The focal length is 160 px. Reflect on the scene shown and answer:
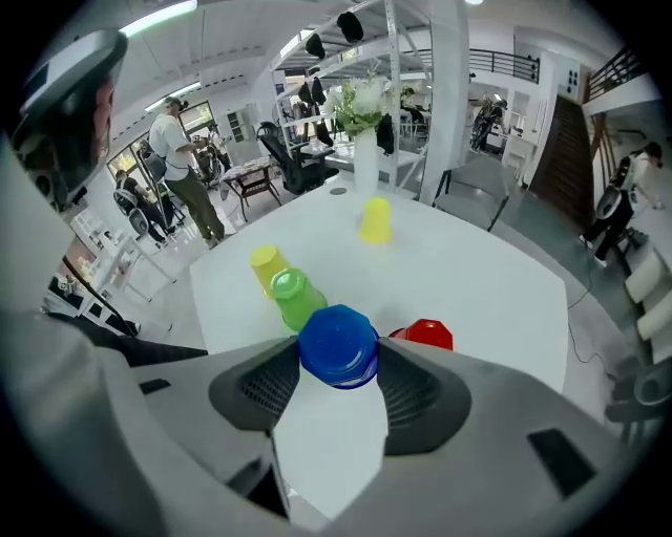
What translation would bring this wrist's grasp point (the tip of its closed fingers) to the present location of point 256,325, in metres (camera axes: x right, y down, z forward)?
(-0.124, 0.046, 0.117)

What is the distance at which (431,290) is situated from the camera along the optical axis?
23.3cm

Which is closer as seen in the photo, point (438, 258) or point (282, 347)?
point (282, 347)

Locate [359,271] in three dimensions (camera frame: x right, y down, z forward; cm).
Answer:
(3.4, 1.5, 27.4)

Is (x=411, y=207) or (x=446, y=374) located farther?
(x=411, y=207)

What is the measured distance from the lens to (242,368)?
0.061 m

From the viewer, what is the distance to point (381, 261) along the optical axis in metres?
0.282

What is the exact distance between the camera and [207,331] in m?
0.217

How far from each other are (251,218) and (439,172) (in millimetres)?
2250

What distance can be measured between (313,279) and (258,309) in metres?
0.106

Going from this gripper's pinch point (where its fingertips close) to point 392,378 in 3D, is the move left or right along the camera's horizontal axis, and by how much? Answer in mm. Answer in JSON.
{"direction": "right", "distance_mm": 40}

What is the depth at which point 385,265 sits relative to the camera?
27.5cm

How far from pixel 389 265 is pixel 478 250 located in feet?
0.685

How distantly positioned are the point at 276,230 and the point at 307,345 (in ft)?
1.134

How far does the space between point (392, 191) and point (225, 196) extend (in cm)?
183.2

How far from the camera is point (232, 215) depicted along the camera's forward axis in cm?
212.0

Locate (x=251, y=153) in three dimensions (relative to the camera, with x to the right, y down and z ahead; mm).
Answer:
(-2552, -3145, 3681)

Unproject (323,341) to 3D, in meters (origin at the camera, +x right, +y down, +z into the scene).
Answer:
(-0.011, 0.053, 0.099)

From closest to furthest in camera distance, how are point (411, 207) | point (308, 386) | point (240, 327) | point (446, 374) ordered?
point (446, 374) → point (308, 386) → point (240, 327) → point (411, 207)

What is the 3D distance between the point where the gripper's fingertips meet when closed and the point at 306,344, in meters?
0.018

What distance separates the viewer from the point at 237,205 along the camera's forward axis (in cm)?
234.2

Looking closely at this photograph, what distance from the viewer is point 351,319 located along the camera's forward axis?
103 mm

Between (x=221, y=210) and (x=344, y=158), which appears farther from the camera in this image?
(x=221, y=210)

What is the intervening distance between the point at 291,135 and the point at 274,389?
577.1 cm

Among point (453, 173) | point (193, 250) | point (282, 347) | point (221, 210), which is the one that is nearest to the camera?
point (282, 347)

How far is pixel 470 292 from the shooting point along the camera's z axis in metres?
0.218

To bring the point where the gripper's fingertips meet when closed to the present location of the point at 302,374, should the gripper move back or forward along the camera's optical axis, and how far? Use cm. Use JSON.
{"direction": "forward", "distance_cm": 6.9}
